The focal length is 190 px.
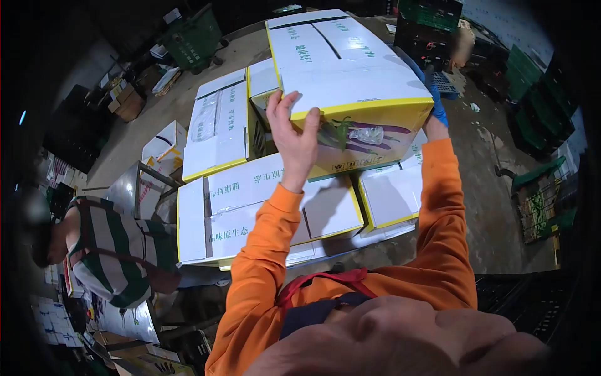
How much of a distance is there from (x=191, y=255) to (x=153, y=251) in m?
0.37

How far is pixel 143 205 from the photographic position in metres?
1.19

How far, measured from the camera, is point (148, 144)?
1.75 metres

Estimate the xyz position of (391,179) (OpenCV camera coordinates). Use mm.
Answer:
(260, -48, 500)

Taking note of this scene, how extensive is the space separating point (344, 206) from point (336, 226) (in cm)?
5.7

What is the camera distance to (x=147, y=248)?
63.4 centimetres

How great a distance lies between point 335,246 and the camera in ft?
2.36

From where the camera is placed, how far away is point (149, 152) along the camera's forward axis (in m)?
1.83

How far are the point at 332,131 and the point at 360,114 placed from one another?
6.1 centimetres

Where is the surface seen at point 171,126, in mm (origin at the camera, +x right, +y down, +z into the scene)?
(-1496, -820, 1764)

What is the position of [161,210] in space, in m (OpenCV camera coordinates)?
(-1.365, 0.139, 1.531)

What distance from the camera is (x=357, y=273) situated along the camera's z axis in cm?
33.7

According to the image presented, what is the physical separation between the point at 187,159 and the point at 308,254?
1.974 feet

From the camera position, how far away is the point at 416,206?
0.47m

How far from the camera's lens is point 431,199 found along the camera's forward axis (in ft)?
1.10

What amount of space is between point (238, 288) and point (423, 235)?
0.37m

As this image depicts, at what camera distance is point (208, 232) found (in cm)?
53.1
